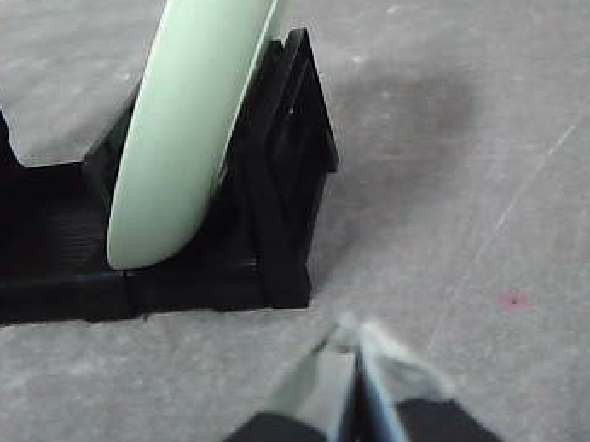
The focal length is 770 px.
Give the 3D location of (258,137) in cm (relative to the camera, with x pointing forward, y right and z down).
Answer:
(28.5, -1.3, -3.1)

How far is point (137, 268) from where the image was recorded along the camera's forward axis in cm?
33.4

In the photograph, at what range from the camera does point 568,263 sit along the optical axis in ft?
1.008

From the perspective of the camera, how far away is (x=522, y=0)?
1.729 feet

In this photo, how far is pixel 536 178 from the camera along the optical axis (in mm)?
357

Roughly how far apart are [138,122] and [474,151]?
205mm

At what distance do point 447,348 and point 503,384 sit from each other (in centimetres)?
2.7

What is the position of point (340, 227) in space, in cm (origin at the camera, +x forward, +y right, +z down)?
(36.6, 2.2, 0.3)

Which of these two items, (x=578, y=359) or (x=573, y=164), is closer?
(x=578, y=359)

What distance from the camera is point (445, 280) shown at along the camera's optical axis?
1.043 ft

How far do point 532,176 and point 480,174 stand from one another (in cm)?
2.6

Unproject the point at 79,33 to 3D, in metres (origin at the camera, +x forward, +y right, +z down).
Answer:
(0.679, -0.186, -0.163)

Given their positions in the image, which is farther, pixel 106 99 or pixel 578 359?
pixel 106 99

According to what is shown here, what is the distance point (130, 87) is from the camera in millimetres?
561

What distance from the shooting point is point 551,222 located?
330 millimetres

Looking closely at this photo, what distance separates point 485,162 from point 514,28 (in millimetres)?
160

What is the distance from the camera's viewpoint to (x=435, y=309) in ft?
1.002

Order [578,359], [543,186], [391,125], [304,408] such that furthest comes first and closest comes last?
[391,125], [543,186], [578,359], [304,408]

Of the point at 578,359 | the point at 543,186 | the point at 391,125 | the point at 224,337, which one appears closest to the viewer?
the point at 578,359

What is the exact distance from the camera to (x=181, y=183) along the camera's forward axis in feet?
0.872

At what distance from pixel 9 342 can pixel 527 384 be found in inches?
8.87

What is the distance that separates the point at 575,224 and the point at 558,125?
0.084 meters
